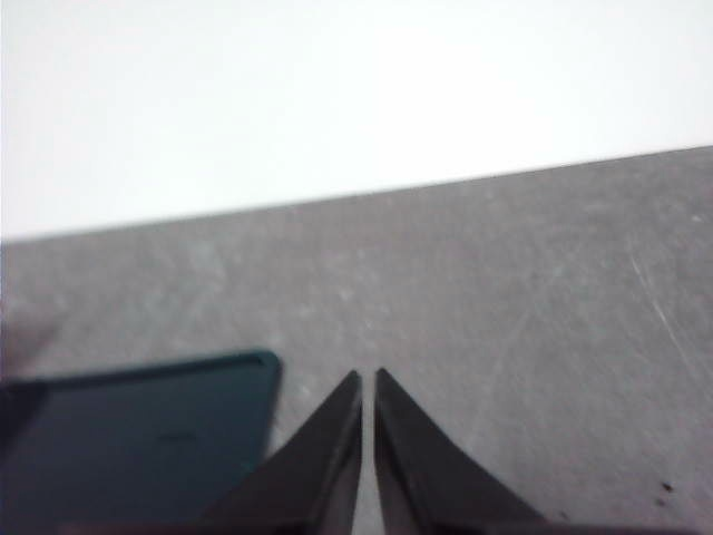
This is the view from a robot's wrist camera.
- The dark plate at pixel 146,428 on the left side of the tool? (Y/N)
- Y
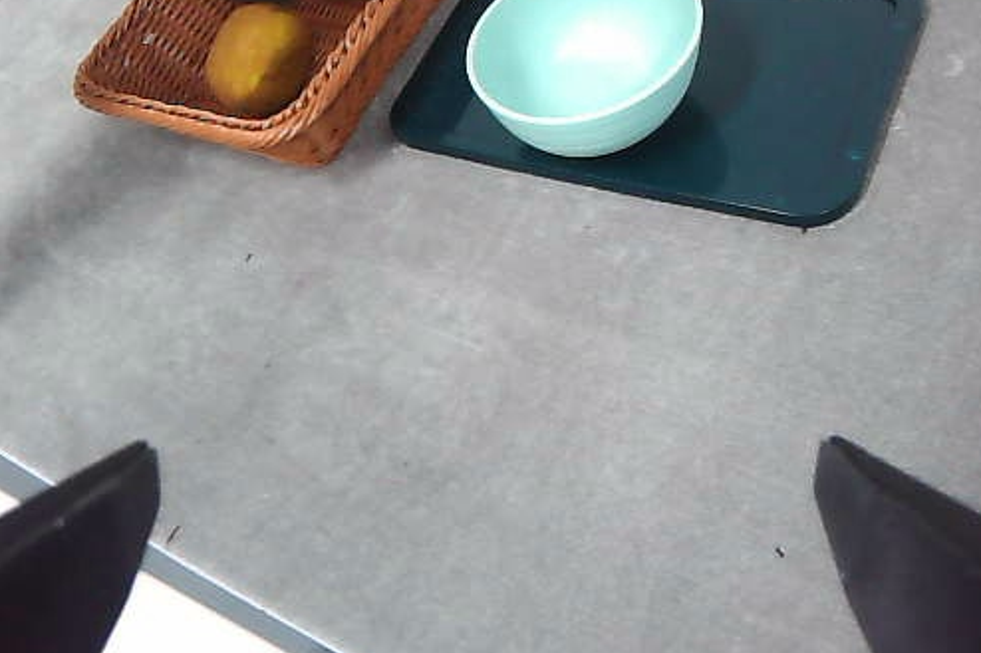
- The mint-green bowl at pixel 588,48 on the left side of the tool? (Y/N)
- N
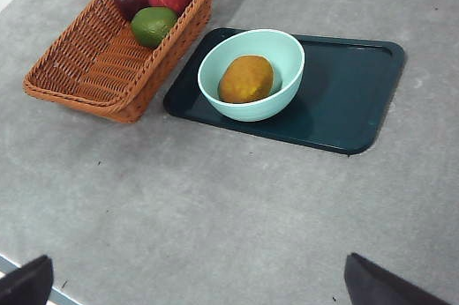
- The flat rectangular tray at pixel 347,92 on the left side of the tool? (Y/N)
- N
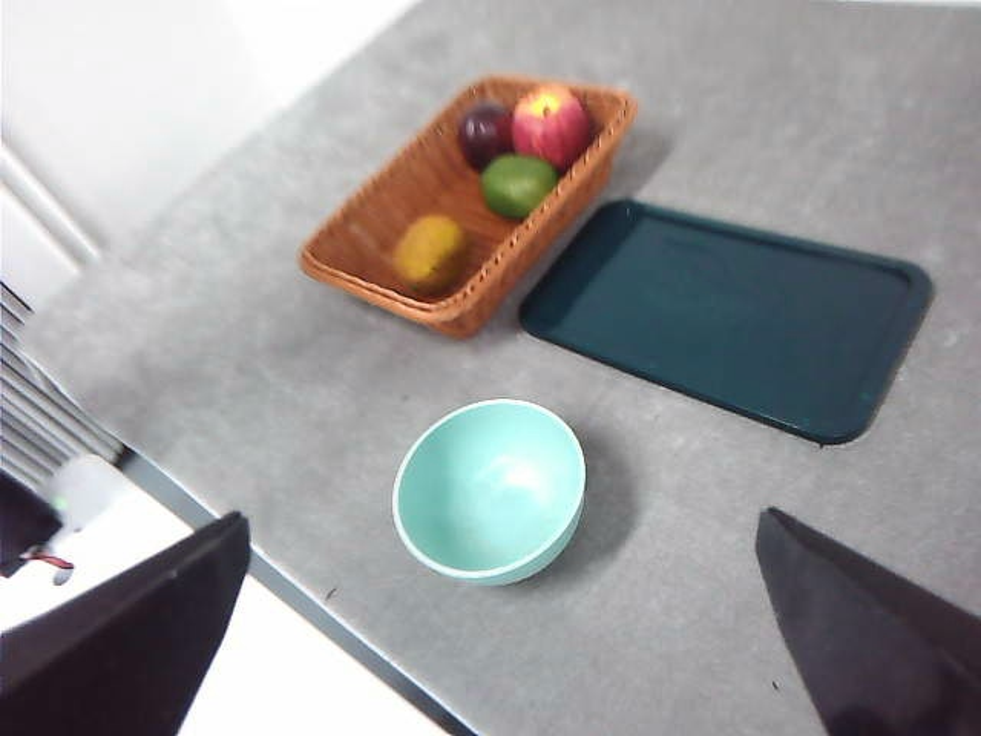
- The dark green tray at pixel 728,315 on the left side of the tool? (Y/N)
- N
